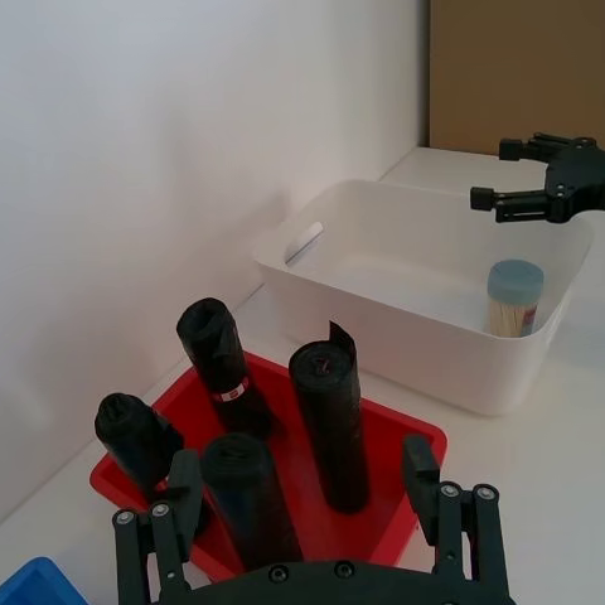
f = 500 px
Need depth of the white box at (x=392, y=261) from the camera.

65.2 centimetres

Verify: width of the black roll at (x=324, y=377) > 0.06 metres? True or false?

false

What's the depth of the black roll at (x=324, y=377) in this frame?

32.2 centimetres

